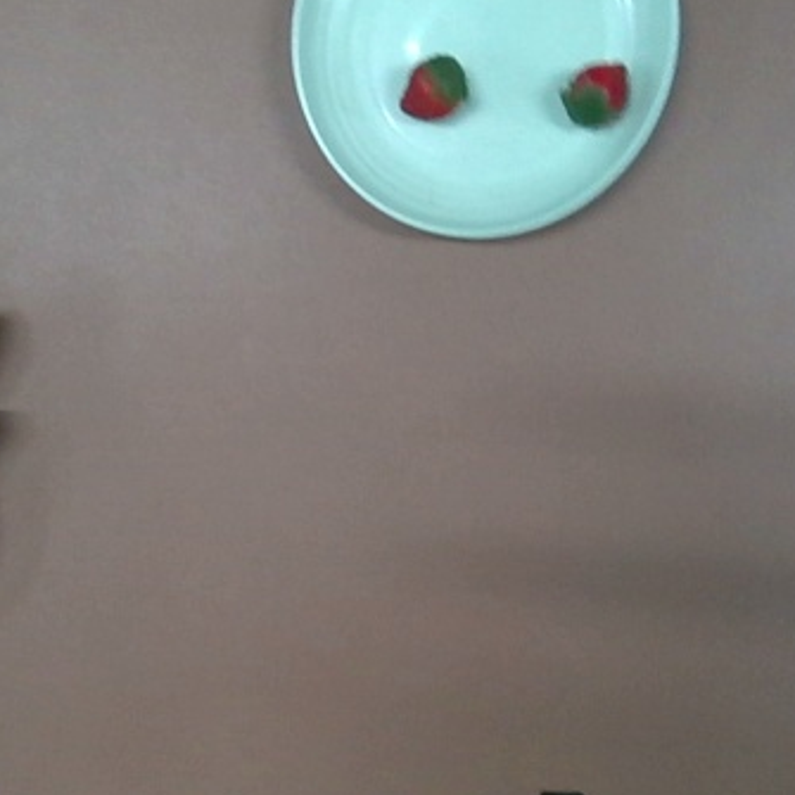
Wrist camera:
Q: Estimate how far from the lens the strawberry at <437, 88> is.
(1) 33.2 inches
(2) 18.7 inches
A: 2
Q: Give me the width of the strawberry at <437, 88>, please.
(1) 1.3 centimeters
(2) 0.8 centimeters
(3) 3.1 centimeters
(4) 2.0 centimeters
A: 3
